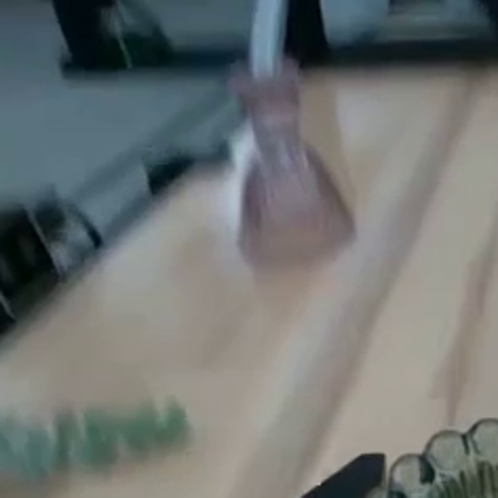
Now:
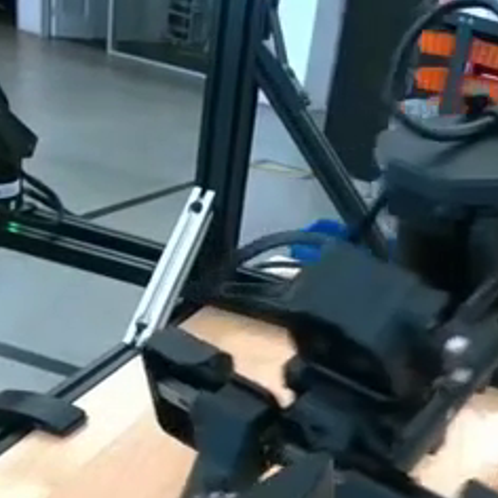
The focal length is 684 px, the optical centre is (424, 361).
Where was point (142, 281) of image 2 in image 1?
[247, 63]
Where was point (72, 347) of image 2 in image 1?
hidden
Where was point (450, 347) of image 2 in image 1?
out of view
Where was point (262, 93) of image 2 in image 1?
out of view
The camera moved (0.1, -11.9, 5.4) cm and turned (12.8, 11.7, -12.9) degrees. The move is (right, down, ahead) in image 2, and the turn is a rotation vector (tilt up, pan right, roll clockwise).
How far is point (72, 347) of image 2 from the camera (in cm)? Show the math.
Same point in image 1: hidden, so can't triangulate
Depth ≈ 201.3 cm
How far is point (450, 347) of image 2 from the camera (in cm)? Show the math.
Same point in image 1: out of view, so can't triangulate
Depth ≈ 25.8 cm
